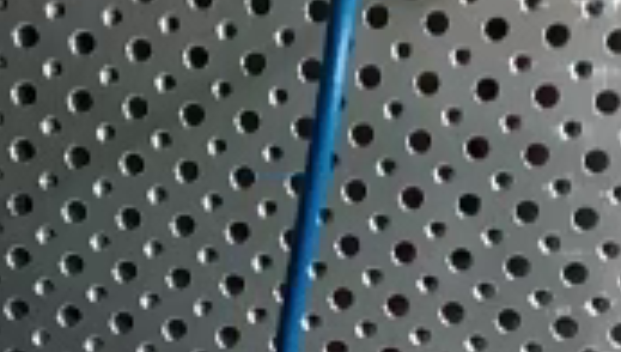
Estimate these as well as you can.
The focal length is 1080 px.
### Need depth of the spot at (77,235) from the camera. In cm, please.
Estimated at 39.2 cm.

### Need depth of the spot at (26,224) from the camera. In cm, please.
Estimated at 39.3 cm.

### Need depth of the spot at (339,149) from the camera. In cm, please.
Estimated at 37.7 cm.

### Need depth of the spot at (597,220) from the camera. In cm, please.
Estimated at 37.8 cm.

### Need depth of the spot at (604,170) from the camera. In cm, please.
Estimated at 37.4 cm.

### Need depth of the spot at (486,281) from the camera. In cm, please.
Estimated at 38.3 cm.

